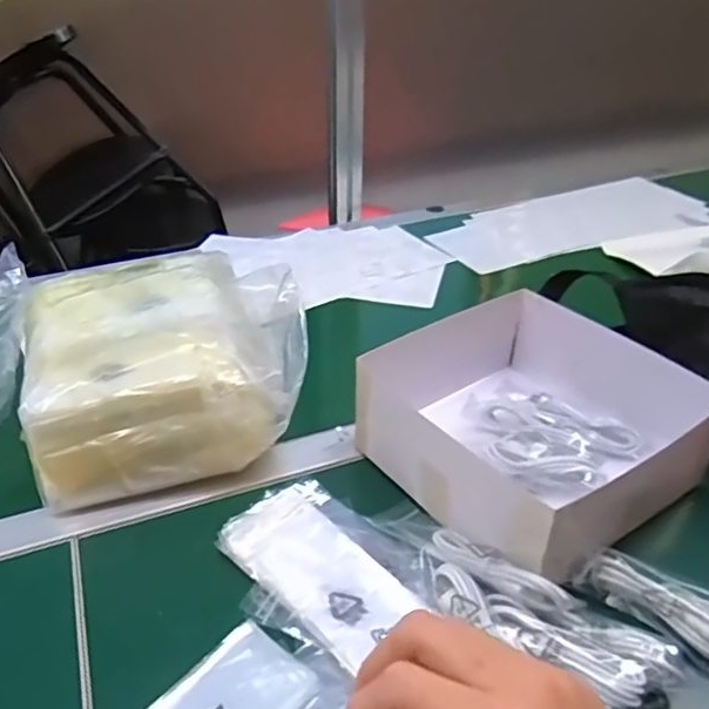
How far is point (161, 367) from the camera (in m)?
0.535
